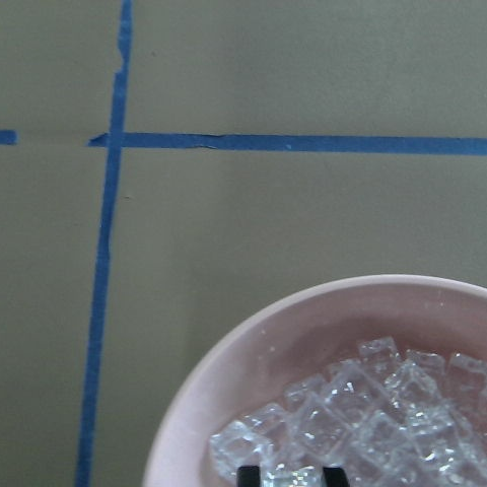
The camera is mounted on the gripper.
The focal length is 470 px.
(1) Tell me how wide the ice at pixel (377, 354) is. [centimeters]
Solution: 1.8 cm
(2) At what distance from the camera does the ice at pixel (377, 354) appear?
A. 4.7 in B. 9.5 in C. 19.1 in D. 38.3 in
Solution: B
